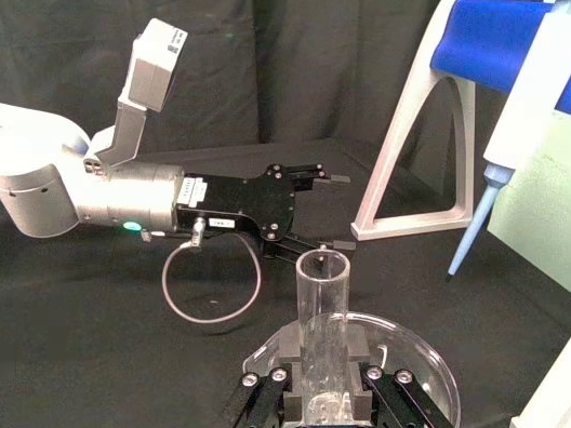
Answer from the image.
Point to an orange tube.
No orange tube in view, so I can't say.
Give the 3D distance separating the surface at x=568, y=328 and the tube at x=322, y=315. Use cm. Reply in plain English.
roughly 37.5 cm
